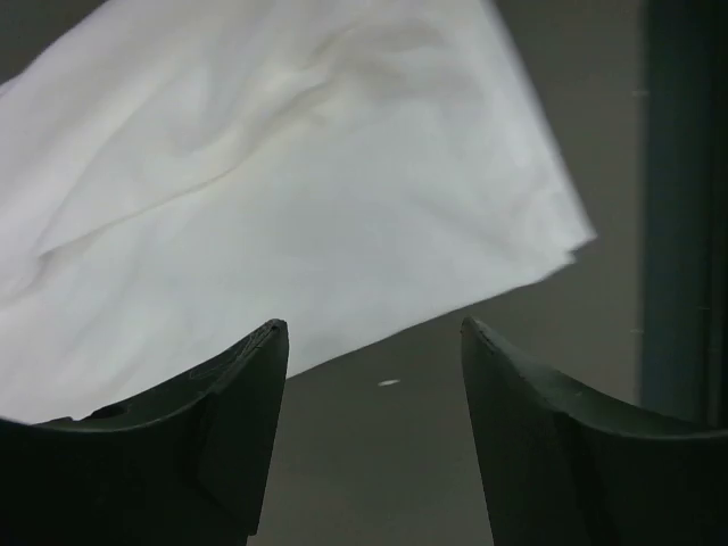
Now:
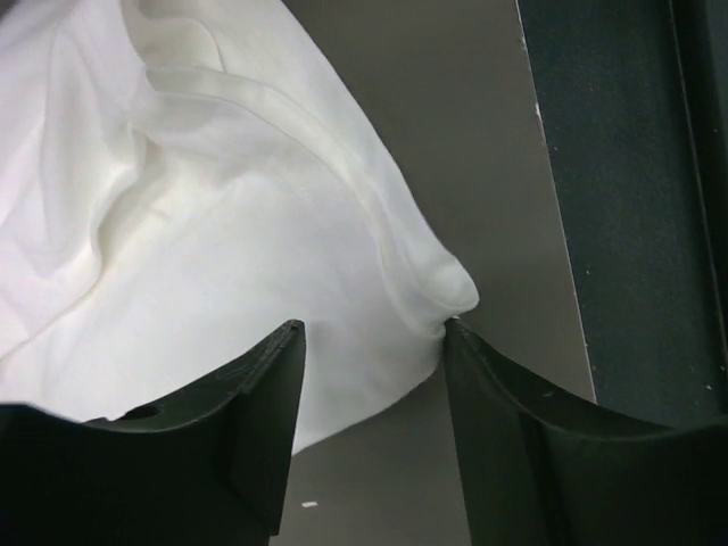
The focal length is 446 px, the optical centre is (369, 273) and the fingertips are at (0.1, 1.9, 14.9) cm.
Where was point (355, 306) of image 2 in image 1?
[485, 222]
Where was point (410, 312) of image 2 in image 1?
[534, 234]
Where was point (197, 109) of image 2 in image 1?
[412, 33]
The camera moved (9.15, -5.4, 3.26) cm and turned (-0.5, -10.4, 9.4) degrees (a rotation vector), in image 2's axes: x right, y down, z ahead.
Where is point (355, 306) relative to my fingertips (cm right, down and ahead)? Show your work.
Same point in image 1: (485, 222)
Lens distortion: small
Corrected for the turn = (485, 222) rotated by (0.5, 10.4, -9.4) degrees = (565, 188)
Shift in x = 565 − 355 = 210 px
Pixels from centre = 565 − 369 = 196 px
Depth = (focal length × move right − pixels from centre × move ahead) ÷ shift = (446 × 9.15 − 196 × 3.26) ÷ 210 = (4080.9 − 638.96) ÷ 210 = 3441.94 ÷ 210 = 16.4 cm
Right of the camera = (x − centre x) × depth ÷ focal length = (355 − 369) × 16.4 ÷ 446 = -0.5 cm
Down from the camera = (y − centre y) × depth ÷ focal length = (306 − 273) × 16.4 ÷ 446 = 1.2 cm
From the fingertips = (right, down, depth) − fingertips = (-0.5, 1.2, 16.4) − (0.1, 1.9, 14.9) = (-0.6, -0.7, 1.5) cm
Between the fingers? maybe
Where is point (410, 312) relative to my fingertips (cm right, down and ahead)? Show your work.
Same point in image 1: (534, 234)
Lens distortion: small
Corrected for the turn = (534, 234) rotated by (0.5, 10.4, -9.4) degrees = (624, 191)
Shift in x = 624 − 410 = 214 px
Pixels from centre = 624 − 369 = 255 px
Depth = (focal length × move right − pixels from centre × move ahead) ÷ shift = (446 × 9.15 − 255 × 3.26) ÷ 214 = (4080.9 − 831.3) ÷ 214 = 3249.6 ÷ 214 = 15.2 cm
Right of the camera = (x − centre x) × depth ÷ focal length = (410 − 369) × 15.2 ÷ 446 = 1.4 cm
Down from the camera = (y − centre y) × depth ÷ focal length = (312 − 273) × 15.2 ÷ 446 = 1.3 cm
From the fingertips = (right, down, depth) − fingertips = (1.4, 1.3, 15.2) − (0.1, 1.9, 14.9) = (1.3, -0.6, 0.3) cm
Between the fingers? maybe
